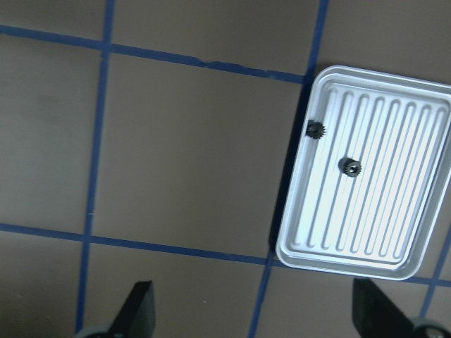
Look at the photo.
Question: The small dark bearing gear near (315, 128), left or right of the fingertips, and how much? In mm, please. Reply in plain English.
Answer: It comes to 93 mm right.

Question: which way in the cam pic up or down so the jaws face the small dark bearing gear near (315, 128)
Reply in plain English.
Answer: The gripper should go up.

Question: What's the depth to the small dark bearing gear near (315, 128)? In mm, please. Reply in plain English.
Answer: Around 393 mm.

